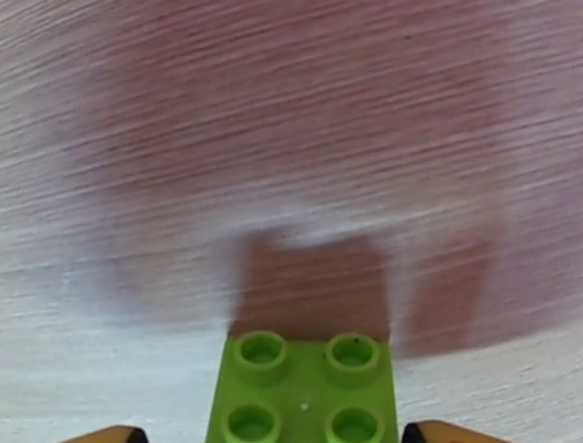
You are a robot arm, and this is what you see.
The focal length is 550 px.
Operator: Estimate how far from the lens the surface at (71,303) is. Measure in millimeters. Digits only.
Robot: 101
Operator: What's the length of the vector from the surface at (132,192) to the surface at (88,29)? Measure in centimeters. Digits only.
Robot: 2.7
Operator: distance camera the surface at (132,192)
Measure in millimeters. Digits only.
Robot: 86
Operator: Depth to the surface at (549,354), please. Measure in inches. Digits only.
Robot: 4.0
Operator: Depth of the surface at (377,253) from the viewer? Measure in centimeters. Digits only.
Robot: 9.0
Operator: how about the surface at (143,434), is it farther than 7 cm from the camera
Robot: yes
